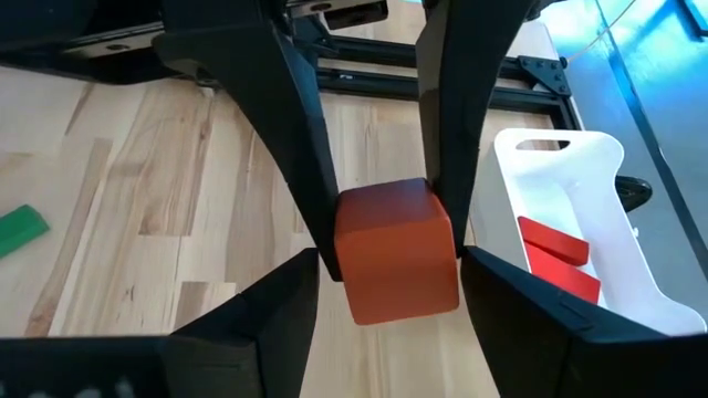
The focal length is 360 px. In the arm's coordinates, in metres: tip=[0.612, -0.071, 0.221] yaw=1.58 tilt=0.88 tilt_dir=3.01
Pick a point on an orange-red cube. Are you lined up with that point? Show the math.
Orange-red cube: at (395, 251)
Where the gripper would land if lowered vertically: (395, 260)
Error right in the picture ≈ -0.002 m
Error up in the picture ≈ 0.000 m
Picture right, in the arm's axes = (cos(yaw), sin(yaw)) = (cos(1.58), sin(1.58)) = (-0.009, 1.000)
Picture up, in the arm's axes = (-sin(yaw), cos(yaw)) = (-1.000, -0.009)
Move = error right · picture right + error up · picture up = -0.002 · (-0.009, 1.000) + 0.000 · (-1.000, -0.009) = (0.000, -0.002) m
Goal = tip + move = (0.612, -0.071) + (0.000, -0.002) = (0.612, -0.073) m
Distance to move = √(0.000² + (-0.002)²) = 0.002 m
Lined up (within 0.02 m)? 0.002 < 0.02, so yes
